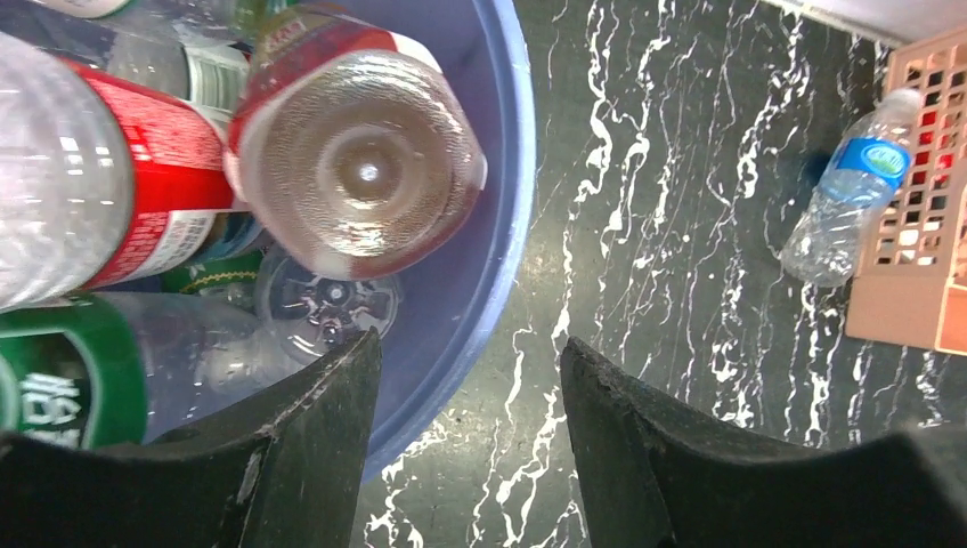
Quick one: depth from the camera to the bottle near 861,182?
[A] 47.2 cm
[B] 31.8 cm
A
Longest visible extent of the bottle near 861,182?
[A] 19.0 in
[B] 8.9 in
B
